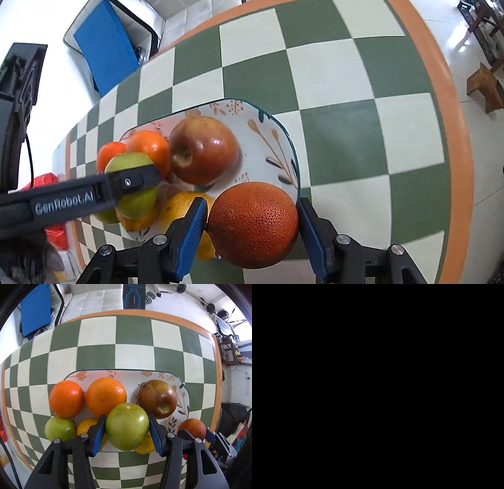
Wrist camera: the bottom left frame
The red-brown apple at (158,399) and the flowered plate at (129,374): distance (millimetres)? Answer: 66 millimetres
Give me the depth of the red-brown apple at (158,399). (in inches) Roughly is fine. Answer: 5 inches
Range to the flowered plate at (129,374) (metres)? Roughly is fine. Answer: 0.17 metres
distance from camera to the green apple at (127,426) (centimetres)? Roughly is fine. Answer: 9 centimetres
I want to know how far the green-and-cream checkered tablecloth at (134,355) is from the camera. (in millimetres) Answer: 186 millimetres
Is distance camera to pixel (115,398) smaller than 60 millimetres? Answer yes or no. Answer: no
